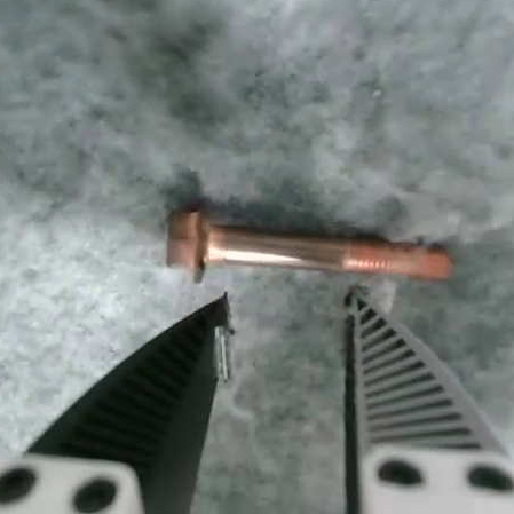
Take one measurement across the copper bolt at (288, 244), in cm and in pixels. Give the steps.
Real size ≈ 6.8 cm
Edges: (167, 244), (421, 244)
Size in pixels = 421 - 167 = 254 px
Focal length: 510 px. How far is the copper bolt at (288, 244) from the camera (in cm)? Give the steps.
Distance from the camera = focal length * real size / size in pixels = 510 * 6.8 / 254 = 13.7 cm
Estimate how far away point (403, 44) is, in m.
0.122
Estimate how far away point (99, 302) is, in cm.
14.3
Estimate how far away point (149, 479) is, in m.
0.081
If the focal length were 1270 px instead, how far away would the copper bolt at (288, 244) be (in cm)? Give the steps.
Distance from the camera = focal length * real size / size in pixels = 1270 * 6.8 / 254 = 34.0 cm
